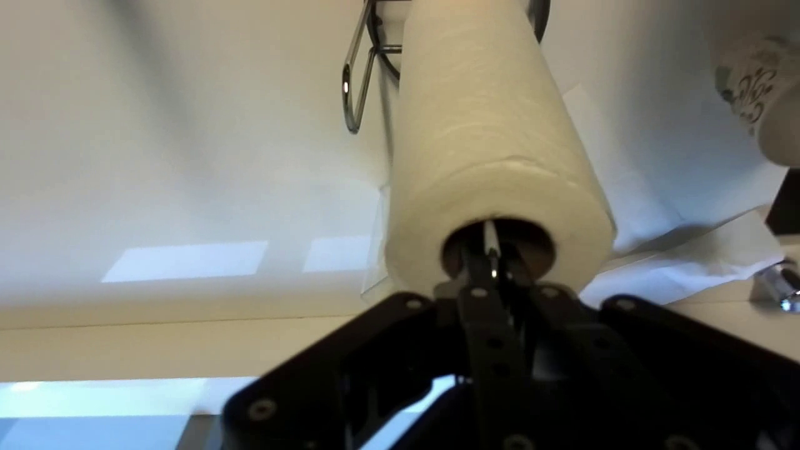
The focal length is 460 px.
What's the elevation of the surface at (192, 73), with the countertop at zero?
0.0 inches
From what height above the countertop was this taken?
18.1 inches
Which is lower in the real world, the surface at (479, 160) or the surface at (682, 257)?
the surface at (682, 257)
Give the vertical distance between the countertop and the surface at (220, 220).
0.0 inches
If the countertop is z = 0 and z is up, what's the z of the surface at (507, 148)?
12.9 inches
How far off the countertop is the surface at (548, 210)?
13.2 inches
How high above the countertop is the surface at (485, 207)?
13.3 inches
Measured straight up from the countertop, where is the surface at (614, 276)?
0.9 inches
